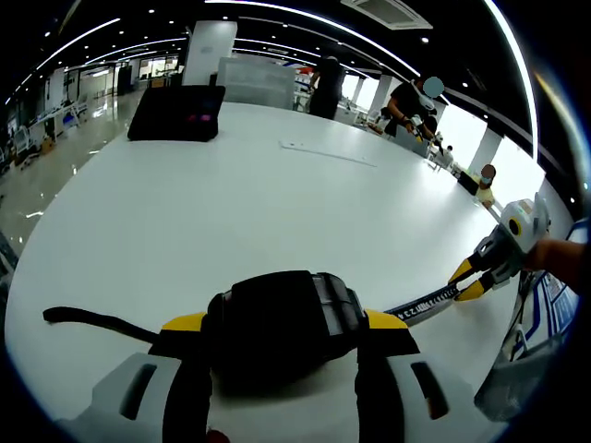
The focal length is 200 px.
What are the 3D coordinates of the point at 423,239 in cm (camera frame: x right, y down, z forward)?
(24.9, 2.9, 30.2)

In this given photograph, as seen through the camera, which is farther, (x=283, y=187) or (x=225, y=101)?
(x=225, y=101)

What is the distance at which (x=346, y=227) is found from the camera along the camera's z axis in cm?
26.7

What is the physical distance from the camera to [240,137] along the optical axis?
0.43 m

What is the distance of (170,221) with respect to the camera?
0.643ft

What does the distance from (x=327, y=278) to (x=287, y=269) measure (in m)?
0.11

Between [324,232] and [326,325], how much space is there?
7.20 inches

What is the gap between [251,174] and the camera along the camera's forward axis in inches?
12.15

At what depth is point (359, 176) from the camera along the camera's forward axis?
1.394 feet

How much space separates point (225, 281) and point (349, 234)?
0.17 meters

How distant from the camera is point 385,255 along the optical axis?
243mm

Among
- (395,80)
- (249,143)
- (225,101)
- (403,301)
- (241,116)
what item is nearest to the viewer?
(403,301)

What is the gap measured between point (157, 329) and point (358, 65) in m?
7.19

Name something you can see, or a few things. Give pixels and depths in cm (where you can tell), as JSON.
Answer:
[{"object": "blade", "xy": [423, 304], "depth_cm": 18.0}, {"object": "black tape measure case", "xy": [277, 298], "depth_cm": 7.5}, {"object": "black strap", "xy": [91, 320]}, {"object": "white bench", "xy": [232, 194], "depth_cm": 25.9}]

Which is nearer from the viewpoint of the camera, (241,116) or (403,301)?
(403,301)

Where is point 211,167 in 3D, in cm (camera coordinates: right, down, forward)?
(-13.1, -9.5, 30.2)

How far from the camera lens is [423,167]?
863 millimetres

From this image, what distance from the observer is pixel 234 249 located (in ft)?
0.64
